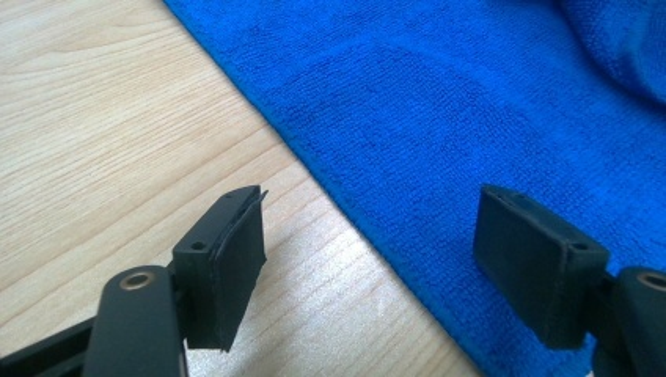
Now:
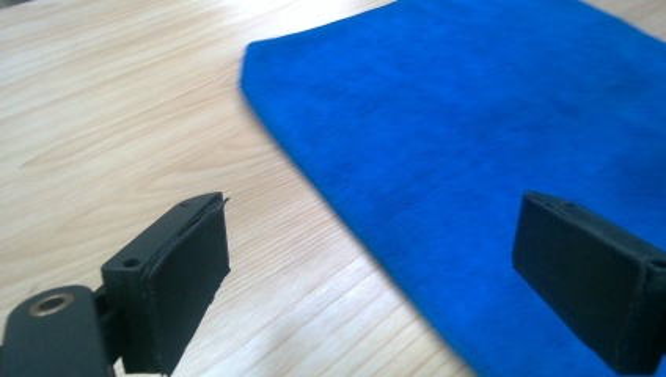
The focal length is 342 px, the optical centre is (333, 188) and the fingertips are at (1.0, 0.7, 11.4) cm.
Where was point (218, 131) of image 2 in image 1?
[109, 9]
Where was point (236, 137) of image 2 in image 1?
[130, 15]
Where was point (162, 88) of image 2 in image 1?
out of view
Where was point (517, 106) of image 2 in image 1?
out of view
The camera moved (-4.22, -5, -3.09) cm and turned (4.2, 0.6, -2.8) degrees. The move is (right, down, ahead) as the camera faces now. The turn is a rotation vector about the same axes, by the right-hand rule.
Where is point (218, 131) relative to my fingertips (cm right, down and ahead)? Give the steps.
Match in image 1: (109, 9)
Lens distortion: small
Without the rotation = (109, 9) rotated by (-4.2, -0.6, 2.8) degrees = (120, 28)
Disparity in y = 28 - 131 = -103 px
Pixels from centre = 28 - 188 = -160 px
Depth = (focal length · move down - pixels from centre · move ahead) / disparity = (342 · (-5) - (-160) · (-3.09)) / (-103) = (-1710 - 494.4) / (-103) = -2204.4 / (-103) = 21.4 cm
Right of the camera = (x - centre x) · depth / focal length = (218 - 333) · 21.4 / 342 = -7.2 cm
Down from the camera = (y - centre y) · depth / focal length = (131 - 188) · 21.4 / 342 = -3.6 cm
Offset = (right, down, depth) - fingertips = (-7.2, -3.6, 21.4) - (1.0, 0.7, 11.4) = (-8.2, -4.3, 10.0) cm
Between the fingers? no
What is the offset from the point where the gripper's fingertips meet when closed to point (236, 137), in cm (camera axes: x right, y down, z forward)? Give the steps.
Match in image 1: (130, 15)
Lens distortion: small
Without the rotation = (130, 15) rotated by (-4.2, -0.6, 2.8) degrees = (140, 35)
Disparity in y = 35 - 137 = -102 px
Pixels from centre = 35 - 188 = -153 px
Depth = (focal length · move down - pixels from centre · move ahead) / disparity = (342 · (-5) - (-153) · (-3.09)) / (-102) = (-1710 - 472.77) / (-102) = -2182.77 / (-102) = 21.4 cm
Right of the camera = (x - centre x) · depth / focal length = (236 - 333) · 21.4 / 342 = -6.1 cm
Down from the camera = (y - centre y) · depth / focal length = (137 - 188) · 21.4 / 342 = -3.2 cm
Offset = (right, down, depth) - fingertips = (-6.1, -3.2, 21.4) - (1.0, 0.7, 11.4) = (-7.1, -3.9, 10.0) cm
Between the fingers? no
